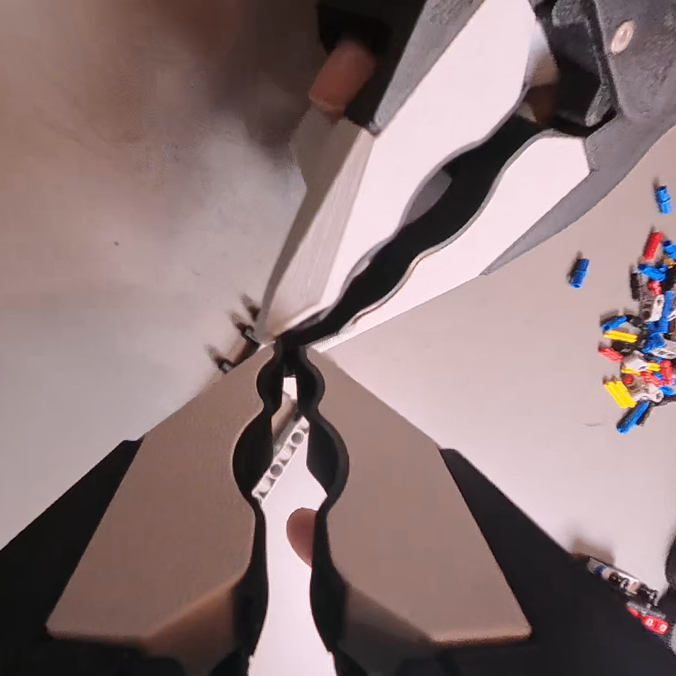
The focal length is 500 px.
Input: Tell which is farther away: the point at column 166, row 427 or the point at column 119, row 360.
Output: point at column 119, row 360
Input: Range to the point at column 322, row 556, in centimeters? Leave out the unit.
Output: 7.1
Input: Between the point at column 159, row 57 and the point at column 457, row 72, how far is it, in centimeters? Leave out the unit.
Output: 11.4
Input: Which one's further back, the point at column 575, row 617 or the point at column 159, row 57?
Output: point at column 159, row 57
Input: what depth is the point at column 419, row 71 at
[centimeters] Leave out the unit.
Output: 11.9
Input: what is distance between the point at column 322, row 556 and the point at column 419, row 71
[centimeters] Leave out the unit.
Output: 10.3
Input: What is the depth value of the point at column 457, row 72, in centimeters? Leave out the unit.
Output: 12.3
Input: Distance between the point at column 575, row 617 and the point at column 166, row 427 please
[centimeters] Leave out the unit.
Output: 7.5
